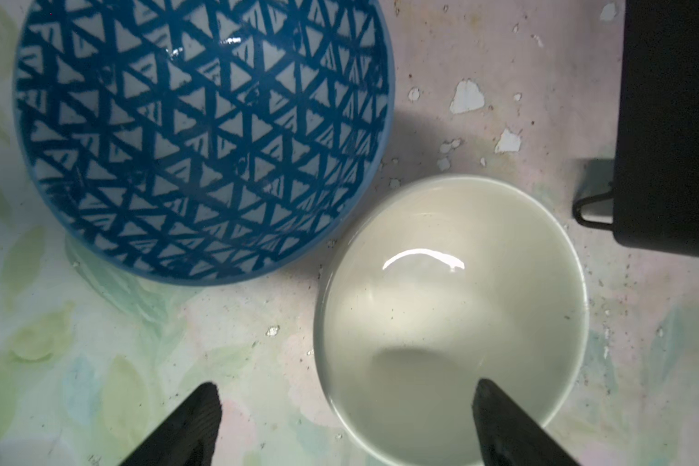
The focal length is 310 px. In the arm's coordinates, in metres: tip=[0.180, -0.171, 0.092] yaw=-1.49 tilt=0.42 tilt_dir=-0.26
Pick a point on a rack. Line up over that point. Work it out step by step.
Rack: pixel (686, 82)
Going straight down, the gripper lands at: (336, 346)
Error right in the image ≈ 0.151 m
Error up in the image ≈ 0.099 m
Image right, in the arm's axes = (cos(yaw), sin(yaw)) = (cos(-1.49), sin(-1.49)) = (0.081, -0.997)
Image up, in the arm's axes = (-sin(yaw), cos(yaw)) = (0.997, 0.081)
Move = error right · image right + error up · image up = 0.151 · (0.081, -0.997) + 0.099 · (0.997, 0.081) = (0.111, -0.143) m
Target = tip + move = (0.180, -0.171) + (0.111, -0.143) = (0.291, -0.314) m
Distance to move = √(0.111² + (-0.143)²) = 0.181 m
Already lined up (within 0.02 m)? 0.181 ≥ 0.02, so no
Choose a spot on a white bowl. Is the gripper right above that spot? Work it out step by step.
White bowl: pixel (448, 296)
Going straight down, the gripper lands at: (336, 346)
Error right in the image ≈ 0.075 m
Error up in the image ≈ -0.005 m (measured in the arm's xy plane; from this camera angle, the point appears above the landing spot)
Image right, in the arm's axes = (cos(yaw), sin(yaw)) = (cos(-1.49), sin(-1.49)) = (0.081, -0.997)
Image up, in the arm's axes = (-sin(yaw), cos(yaw)) = (0.997, 0.081)
Move = error right · image right + error up · image up = 0.075 · (0.081, -0.997) + (-0.005) · (0.997, 0.081) = (0.001, -0.075) m
Target = tip + move = (0.180, -0.171) + (0.001, -0.075) = (0.181, -0.246) m
Distance to move = √(0.001² + (-0.075)²) = 0.075 m
Lined up (within 0.02 m)? 0.075 ≥ 0.02, so no
